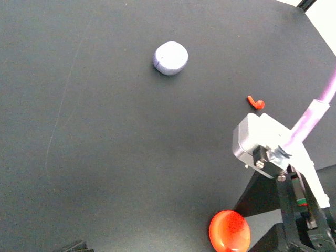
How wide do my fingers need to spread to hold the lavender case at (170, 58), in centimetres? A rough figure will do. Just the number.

5

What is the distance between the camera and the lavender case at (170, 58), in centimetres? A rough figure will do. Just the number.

34

